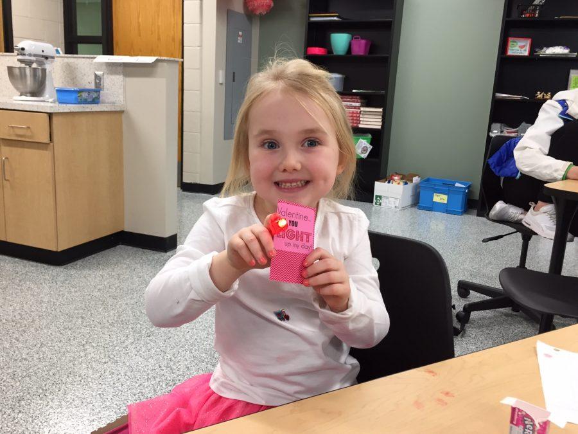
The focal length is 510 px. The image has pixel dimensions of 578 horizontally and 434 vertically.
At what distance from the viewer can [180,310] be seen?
0.88m

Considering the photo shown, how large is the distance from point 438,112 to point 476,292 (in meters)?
2.88

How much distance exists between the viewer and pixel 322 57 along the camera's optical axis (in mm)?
5438

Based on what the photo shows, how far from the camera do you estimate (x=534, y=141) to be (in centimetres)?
245

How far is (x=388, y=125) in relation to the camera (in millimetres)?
5293

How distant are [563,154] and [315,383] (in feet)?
6.76

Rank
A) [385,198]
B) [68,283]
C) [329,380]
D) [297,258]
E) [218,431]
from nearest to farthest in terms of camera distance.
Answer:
1. [218,431]
2. [297,258]
3. [329,380]
4. [68,283]
5. [385,198]

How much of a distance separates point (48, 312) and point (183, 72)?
128 inches

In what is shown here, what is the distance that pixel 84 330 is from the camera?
2162 millimetres

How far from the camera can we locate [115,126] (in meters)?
3.17

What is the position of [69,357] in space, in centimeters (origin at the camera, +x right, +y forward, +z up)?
(-84, 195, -53)

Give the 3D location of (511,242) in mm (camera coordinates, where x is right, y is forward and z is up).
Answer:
(1692, 3879, -190)

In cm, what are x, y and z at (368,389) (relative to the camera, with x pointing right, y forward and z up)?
(10, 64, -22)

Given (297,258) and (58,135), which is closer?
(297,258)

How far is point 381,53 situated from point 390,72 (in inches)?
12.4

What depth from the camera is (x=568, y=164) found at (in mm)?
2283

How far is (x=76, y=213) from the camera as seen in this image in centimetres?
298

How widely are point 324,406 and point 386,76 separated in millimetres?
4907

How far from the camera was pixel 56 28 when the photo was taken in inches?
220

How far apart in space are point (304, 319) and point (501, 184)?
78.3 inches

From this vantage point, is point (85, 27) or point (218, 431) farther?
point (85, 27)

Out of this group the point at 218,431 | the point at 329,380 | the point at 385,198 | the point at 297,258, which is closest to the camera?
the point at 218,431

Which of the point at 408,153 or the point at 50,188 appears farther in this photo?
the point at 408,153
